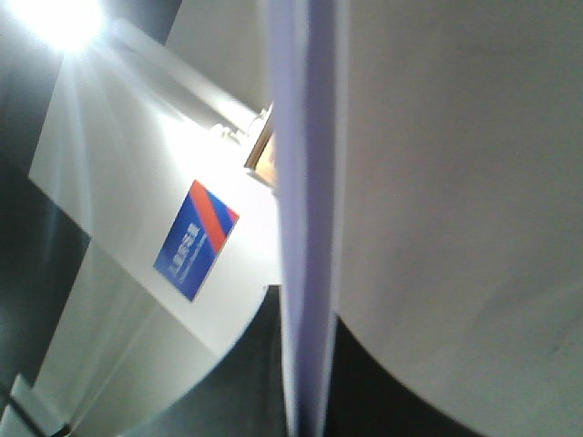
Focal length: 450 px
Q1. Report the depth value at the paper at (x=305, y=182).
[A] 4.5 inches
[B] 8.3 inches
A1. A

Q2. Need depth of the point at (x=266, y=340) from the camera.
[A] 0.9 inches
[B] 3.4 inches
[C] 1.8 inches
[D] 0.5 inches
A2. B

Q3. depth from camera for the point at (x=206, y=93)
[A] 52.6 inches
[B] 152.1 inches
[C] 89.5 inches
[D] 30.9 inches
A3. C

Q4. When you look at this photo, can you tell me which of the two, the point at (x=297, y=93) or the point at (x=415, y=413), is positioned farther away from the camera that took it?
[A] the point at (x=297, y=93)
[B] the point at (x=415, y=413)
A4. A

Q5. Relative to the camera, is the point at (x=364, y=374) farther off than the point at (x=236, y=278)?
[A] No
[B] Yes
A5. A

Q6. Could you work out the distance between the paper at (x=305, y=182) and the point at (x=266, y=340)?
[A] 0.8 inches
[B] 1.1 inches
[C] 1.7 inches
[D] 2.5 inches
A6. C

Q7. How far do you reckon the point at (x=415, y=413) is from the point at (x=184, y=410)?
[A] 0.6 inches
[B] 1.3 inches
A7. B

